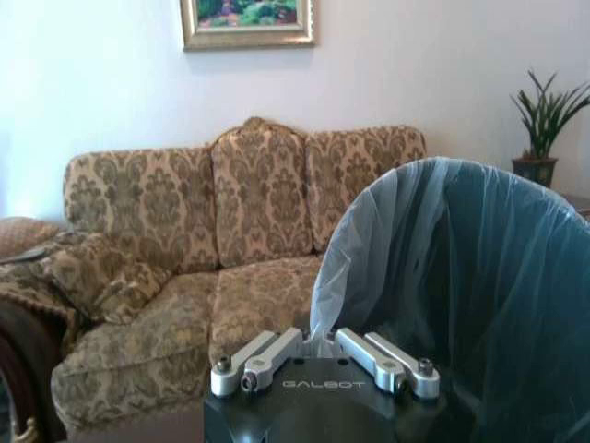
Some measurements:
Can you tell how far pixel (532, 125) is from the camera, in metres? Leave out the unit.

2.059

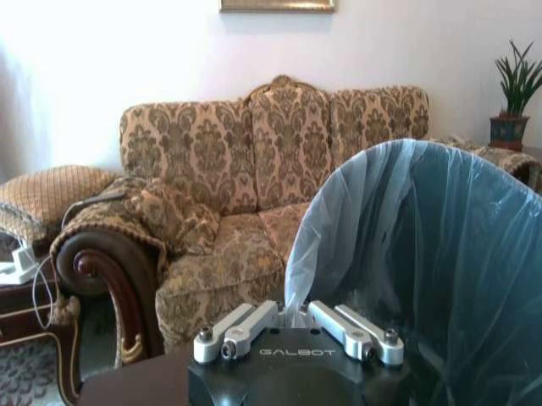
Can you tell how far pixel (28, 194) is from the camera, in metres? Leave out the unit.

1.299

